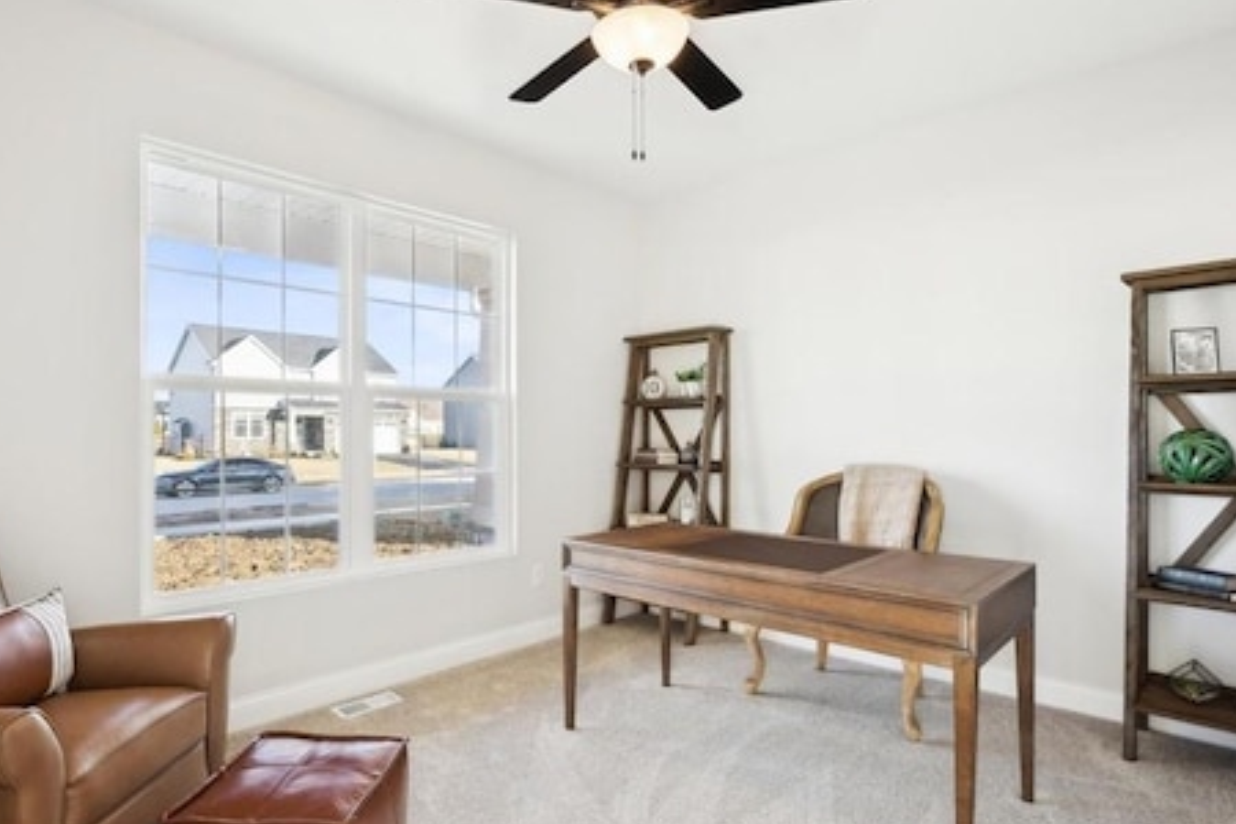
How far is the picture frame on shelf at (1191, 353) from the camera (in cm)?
277.2
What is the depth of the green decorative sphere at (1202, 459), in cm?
263.1
